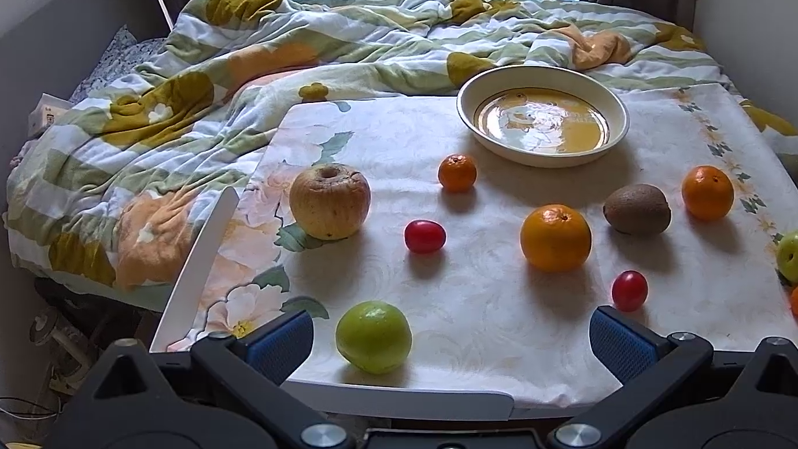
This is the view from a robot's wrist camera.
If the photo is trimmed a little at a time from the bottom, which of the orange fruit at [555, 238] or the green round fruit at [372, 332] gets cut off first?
The green round fruit.
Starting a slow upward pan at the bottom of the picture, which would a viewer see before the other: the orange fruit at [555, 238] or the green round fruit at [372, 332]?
The green round fruit.
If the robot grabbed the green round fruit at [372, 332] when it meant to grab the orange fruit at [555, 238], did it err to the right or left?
Left.
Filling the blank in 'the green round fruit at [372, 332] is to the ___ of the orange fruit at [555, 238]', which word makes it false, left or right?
Right.
